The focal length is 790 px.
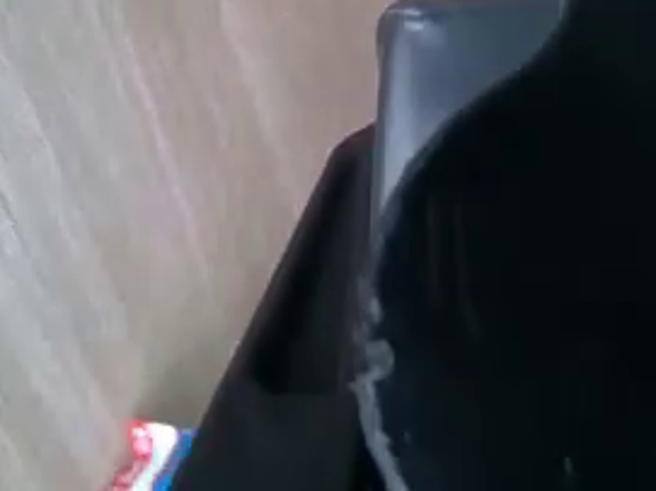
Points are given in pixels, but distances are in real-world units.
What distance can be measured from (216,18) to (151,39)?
3.4 centimetres

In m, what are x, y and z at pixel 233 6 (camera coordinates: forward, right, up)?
(0.370, -0.042, 0.112)

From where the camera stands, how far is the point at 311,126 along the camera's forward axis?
40.2 cm

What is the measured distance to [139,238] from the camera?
35.3 cm

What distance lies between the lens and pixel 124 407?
357 millimetres

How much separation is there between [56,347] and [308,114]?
0.518 ft

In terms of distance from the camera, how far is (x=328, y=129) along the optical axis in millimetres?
408

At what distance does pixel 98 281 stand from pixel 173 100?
3.29 inches

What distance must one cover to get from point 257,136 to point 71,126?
0.087m

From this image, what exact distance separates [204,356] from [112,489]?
6.6cm

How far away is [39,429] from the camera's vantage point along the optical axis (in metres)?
0.337

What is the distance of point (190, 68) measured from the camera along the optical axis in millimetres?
359

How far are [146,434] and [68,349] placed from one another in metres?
0.051

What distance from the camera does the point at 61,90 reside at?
1.072 feet

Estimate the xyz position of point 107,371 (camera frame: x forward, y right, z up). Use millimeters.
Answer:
(351, -89, -51)

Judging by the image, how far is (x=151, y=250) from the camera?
35.7 centimetres

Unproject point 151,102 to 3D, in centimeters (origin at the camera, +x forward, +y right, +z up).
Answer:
(35.0, -7.4, 6.2)

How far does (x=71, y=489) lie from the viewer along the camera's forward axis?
1.138ft
